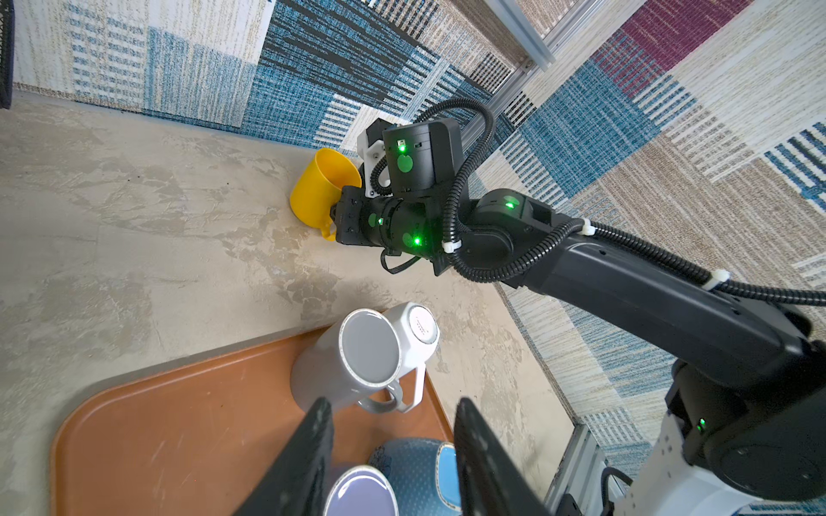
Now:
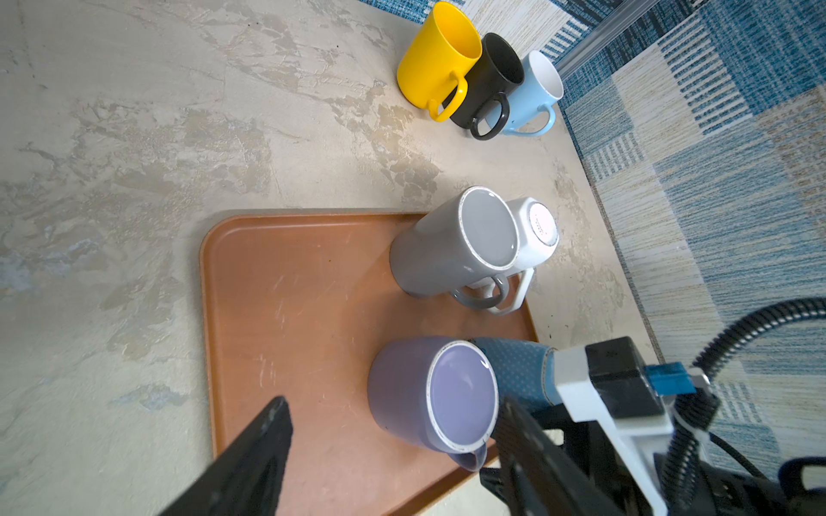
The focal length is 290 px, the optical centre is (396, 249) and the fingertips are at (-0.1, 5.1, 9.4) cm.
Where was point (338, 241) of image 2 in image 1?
[232, 381]
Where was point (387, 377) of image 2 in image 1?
out of view
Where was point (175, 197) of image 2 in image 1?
[22, 386]
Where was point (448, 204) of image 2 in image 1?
[332, 332]
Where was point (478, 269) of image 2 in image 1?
[363, 390]
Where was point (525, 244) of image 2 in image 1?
[409, 348]
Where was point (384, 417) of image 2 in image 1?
out of view
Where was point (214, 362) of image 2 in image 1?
out of view
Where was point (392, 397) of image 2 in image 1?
out of view
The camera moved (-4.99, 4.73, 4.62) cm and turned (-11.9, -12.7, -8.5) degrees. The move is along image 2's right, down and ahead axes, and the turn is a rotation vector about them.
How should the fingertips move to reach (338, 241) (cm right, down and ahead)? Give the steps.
Match in image 1: (232, 381)
Lens distortion: small, but non-square pixels can throw off triangulation
Estimated depth ≈ 30.4 cm
Right of the camera = (x − centre x) × depth / focal length = (338 − 396) × 30.4 / 290 = -6.1 cm
Down from the camera = (y − centre y) × depth / focal length = (241 − 249) × 30.4 / 290 = -0.8 cm
Offset = (right, down, depth) − fingertips = (-6.1, -0.8, 30.4) − (-0.1, 5.1, 9.4) = (-6.0, -5.9, 21.0) cm
If I closed now, would that point be between the fingertips? no
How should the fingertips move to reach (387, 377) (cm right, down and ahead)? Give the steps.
Match in image 1: out of view, so can't triangulate
Estimated depth ≈ 25.3 cm
Right of the camera ≈ -0.8 cm
Down from the camera ≈ 10.5 cm
Offset = (right, down, depth) − fingertips = (-0.8, 10.5, 25.3) − (-0.1, 5.1, 9.4) = (-0.7, 5.4, 15.9) cm
If I closed now, would that point be between the fingertips? no
